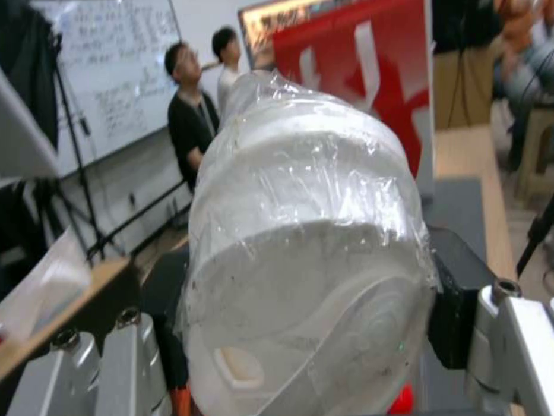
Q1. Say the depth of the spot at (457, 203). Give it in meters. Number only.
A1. 0.54

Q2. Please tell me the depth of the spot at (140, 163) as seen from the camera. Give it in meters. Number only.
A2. 2.76

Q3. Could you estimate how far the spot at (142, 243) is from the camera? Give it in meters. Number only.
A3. 2.78

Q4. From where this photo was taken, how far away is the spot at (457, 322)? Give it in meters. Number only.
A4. 0.08

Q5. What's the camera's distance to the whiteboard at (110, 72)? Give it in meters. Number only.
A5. 2.33

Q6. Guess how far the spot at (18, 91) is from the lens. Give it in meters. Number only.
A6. 0.87

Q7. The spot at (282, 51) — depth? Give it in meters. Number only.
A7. 0.55

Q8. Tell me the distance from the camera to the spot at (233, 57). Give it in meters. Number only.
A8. 2.44

